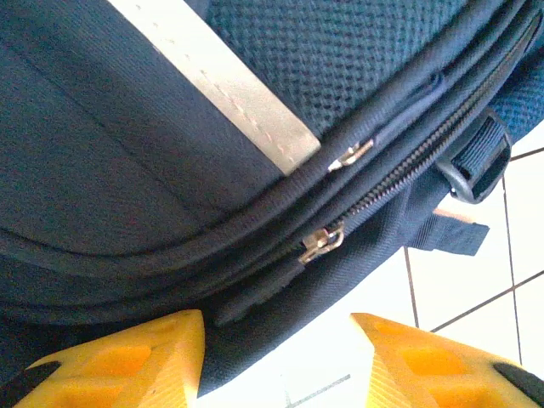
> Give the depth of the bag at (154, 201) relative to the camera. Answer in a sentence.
Measured from the camera, the bag at (154, 201) is 3.1 in away.
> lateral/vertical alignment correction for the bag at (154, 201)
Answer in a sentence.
For a straight-on approach to the bag at (154, 201), shift the end effector 1.1 in to the left and 1.5 in up.
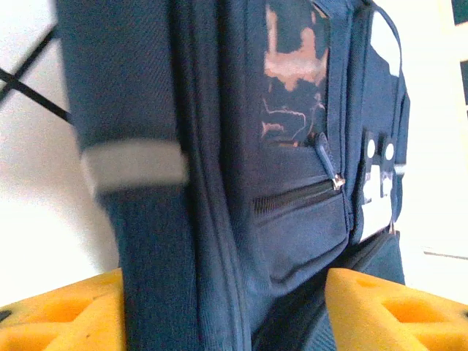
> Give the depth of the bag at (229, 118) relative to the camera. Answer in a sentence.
Measured from the camera, the bag at (229, 118) is 4.6 in away.
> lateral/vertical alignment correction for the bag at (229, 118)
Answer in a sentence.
For a straight-on approach to the bag at (229, 118), shift the end effector 0.1 in to the left and 1.6 in up.
